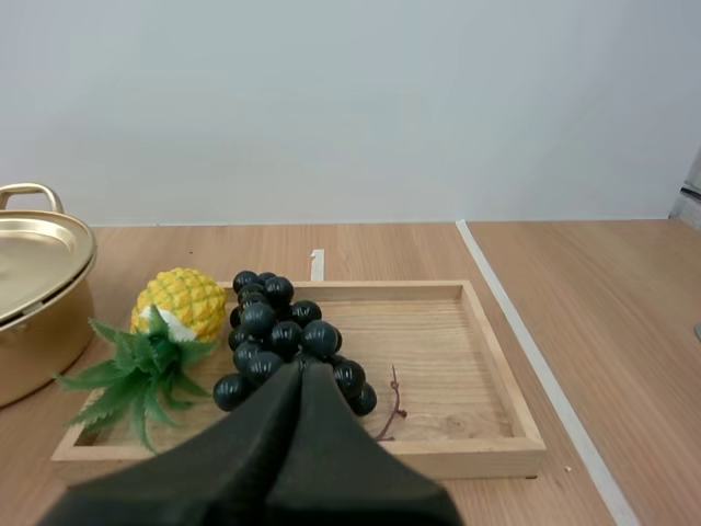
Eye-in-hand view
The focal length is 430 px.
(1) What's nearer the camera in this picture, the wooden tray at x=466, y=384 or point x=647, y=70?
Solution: The wooden tray at x=466, y=384
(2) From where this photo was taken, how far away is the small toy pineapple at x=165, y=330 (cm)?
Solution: About 24.8 cm
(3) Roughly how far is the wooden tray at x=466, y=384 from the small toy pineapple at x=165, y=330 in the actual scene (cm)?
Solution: About 19.2 cm
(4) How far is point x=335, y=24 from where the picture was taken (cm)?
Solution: About 37.8 cm
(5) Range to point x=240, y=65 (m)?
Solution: About 0.394 m
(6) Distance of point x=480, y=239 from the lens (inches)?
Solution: About 18.1 in
